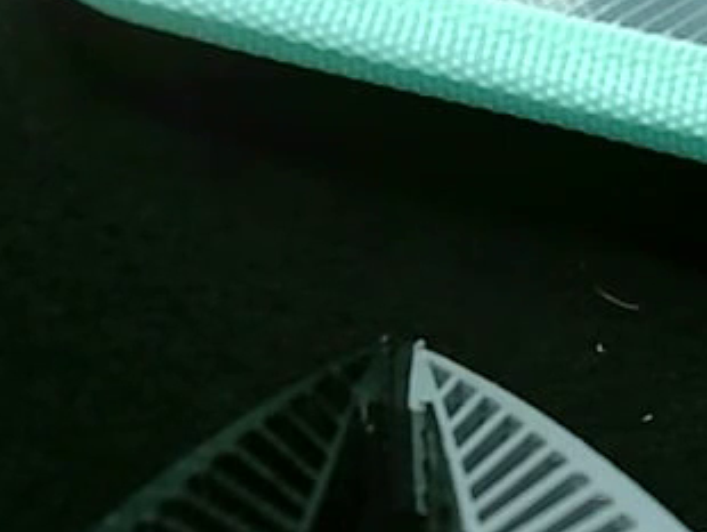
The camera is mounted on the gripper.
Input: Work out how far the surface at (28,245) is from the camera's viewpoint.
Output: About 14.9 cm.
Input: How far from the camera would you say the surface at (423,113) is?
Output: About 14.2 cm.
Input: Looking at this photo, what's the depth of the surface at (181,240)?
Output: About 14.6 cm.
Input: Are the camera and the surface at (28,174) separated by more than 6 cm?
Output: Yes.
